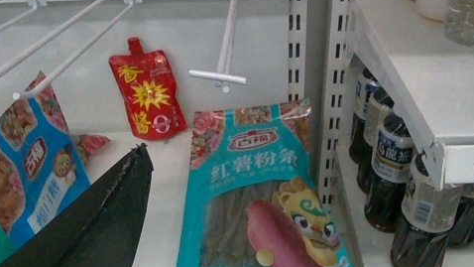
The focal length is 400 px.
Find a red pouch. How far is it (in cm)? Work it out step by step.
Pixel: (144, 76)
Edges: (123, 96), (174, 79)
Apparent size = √((174 − 123)² + (96 − 79)²) = 54 px
Real size ≈ 8.5 cm
Depth = focal length × real size ÷ apparent size = 400 × 8.5 ÷ 54 = 63.0 cm
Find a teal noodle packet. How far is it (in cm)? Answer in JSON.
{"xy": [261, 240], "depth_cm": 44.4}
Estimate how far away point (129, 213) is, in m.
0.086
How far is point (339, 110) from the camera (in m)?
0.712
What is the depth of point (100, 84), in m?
0.642
